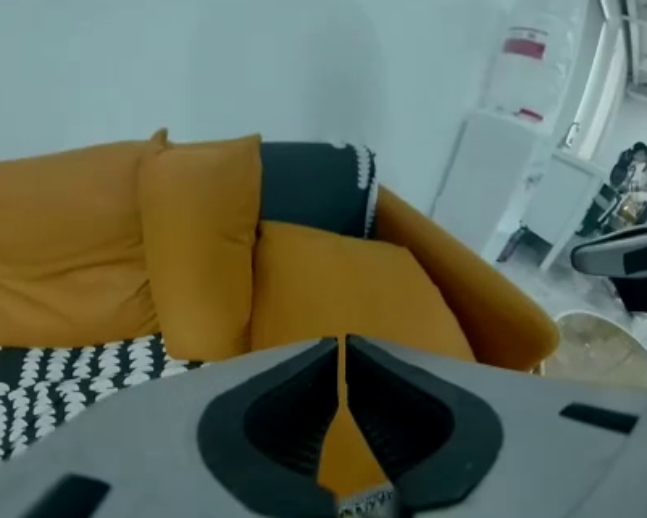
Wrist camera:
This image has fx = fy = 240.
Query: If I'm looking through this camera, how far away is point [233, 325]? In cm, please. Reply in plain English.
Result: Measured from the camera, point [233, 325] is 35.9 centimeters away.
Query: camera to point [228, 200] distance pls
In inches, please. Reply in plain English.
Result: The z-distance from the camera to point [228, 200] is 12.0 inches.
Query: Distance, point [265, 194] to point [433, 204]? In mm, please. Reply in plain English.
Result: Between point [265, 194] and point [433, 204], the distance is 781 millimeters.
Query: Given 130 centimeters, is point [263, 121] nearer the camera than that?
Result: yes
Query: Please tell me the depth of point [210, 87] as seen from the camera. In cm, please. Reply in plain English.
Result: From where the picture was taken, point [210, 87] is about 43.7 centimeters away.
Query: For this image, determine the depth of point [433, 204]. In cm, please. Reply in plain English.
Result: The distance between the lens and point [433, 204] is 100.8 centimeters.
